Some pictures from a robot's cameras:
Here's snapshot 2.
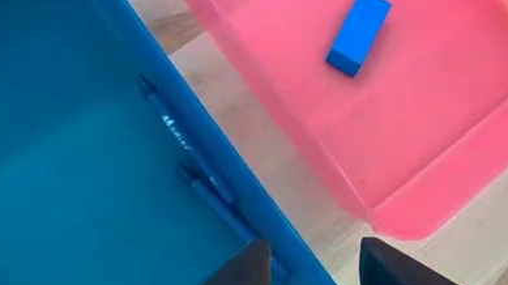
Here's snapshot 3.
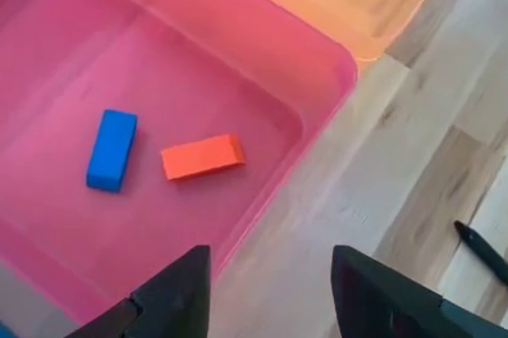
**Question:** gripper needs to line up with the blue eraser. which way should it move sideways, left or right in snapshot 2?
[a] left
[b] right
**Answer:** b

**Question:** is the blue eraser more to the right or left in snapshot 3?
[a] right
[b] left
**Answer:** b

